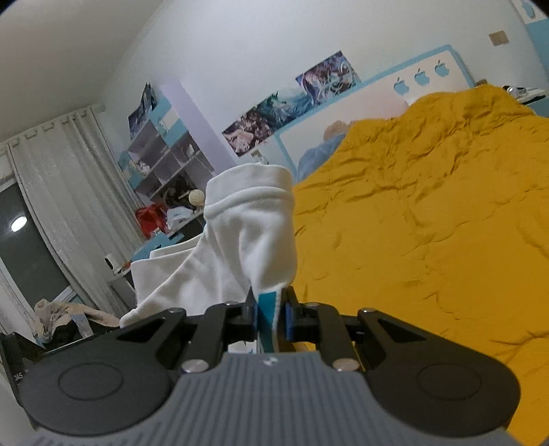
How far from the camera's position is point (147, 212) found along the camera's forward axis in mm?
2612

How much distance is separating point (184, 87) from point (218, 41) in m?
0.58

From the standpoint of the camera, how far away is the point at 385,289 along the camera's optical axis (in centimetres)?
46.0

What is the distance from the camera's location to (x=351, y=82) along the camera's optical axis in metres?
1.51

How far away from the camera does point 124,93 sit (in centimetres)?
235.0

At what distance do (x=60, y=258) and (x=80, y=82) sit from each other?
75.71 inches

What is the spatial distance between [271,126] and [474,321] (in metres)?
1.98

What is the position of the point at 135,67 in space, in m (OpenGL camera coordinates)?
(-1.501, 1.816, -2.106)

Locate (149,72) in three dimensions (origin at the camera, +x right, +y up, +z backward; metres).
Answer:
(-1.279, 1.679, -2.086)

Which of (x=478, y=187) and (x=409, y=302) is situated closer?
(x=409, y=302)

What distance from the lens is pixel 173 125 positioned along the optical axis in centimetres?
198.9

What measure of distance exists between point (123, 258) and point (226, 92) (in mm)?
1994

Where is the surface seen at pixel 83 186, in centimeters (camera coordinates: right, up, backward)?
(-207.9, 50.9, -225.3)

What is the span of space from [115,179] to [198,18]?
2.00 metres

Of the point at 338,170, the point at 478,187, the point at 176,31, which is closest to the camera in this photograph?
the point at 478,187

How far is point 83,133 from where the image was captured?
7.604 ft

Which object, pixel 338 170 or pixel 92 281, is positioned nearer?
pixel 338 170

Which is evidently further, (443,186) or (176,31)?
(176,31)

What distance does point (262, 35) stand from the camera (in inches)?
61.00

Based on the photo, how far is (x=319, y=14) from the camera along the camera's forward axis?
51.25 inches

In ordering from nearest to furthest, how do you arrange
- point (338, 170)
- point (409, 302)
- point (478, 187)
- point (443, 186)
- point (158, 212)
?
point (409, 302) → point (478, 187) → point (443, 186) → point (338, 170) → point (158, 212)

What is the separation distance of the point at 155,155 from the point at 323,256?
7.432 feet

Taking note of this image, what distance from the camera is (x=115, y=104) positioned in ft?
8.16
